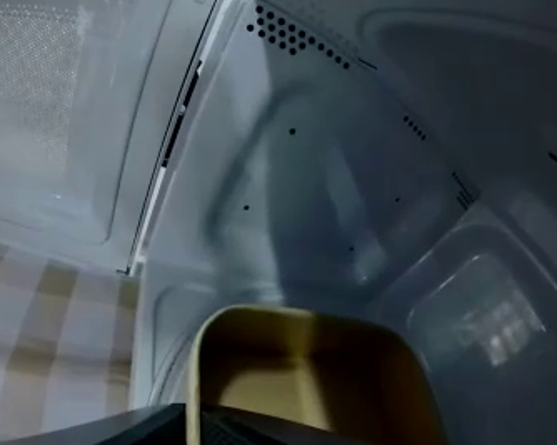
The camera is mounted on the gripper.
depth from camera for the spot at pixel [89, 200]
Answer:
14.4 centimeters
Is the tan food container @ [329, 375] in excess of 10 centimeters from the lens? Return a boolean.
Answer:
true
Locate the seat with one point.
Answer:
I can't tell, because I don't see any seat.
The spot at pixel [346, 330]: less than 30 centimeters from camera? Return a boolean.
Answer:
true
